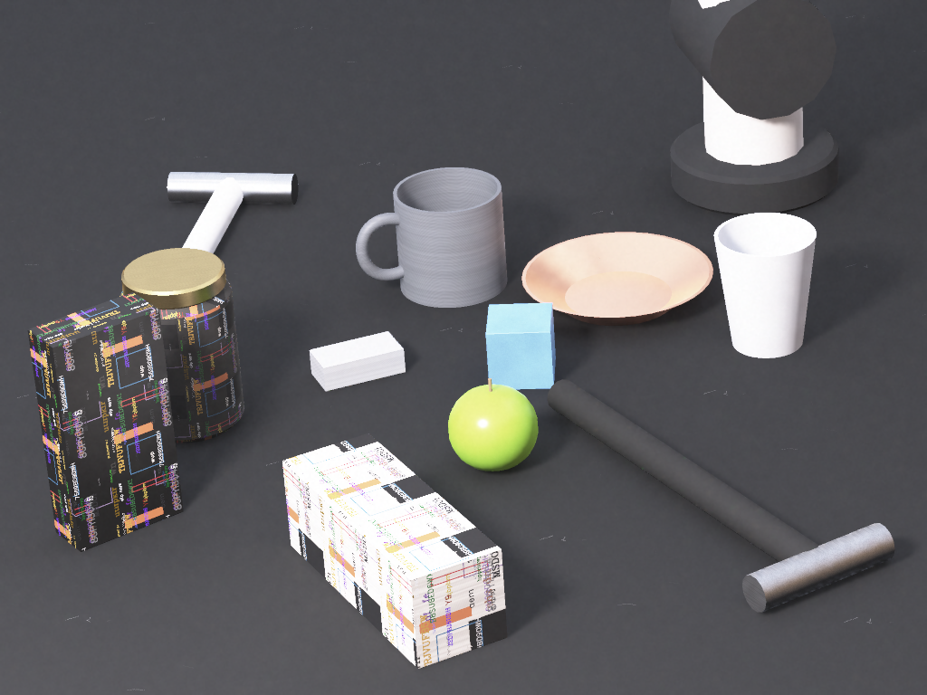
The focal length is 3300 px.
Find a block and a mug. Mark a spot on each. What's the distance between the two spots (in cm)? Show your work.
Block: pixel (357, 361), depth ≈ 254.2 cm
Mug: pixel (444, 238), depth ≈ 262.9 cm
Difference in the image plane ≈ 11.8 cm
Depth difference = 262.9 − 254.2 = 8.7 cm
Total distance = √(difference in the image plane² + depth difference²) = √(11.8² + 8.7²) = 14.7 cm
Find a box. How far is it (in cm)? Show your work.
Position in the image: (106, 420)
Opposite edges: (91, 307), (123, 535)
Apparent size = √((123 − 91)² + (535 − 307)²) = 230 px
Real size ≈ 17.1 cm
Distance from the camera = focal length × real size / apparent size = 3300 × 17.1 / 230 = 245.3 cm
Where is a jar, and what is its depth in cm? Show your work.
Position in the image: (194, 337)
Opposite edges: (160, 249), (228, 429)
Apparent size = √((228 − 160)² + (429 − 249)²) = 192 px
Real size ≈ 14.4 cm
Distance from the camera = focal length × real size / apparent size = 3300 × 14.4 / 192 = 247.5 cm
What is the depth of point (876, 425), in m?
2.443
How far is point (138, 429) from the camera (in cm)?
234.4
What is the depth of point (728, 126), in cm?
277.2
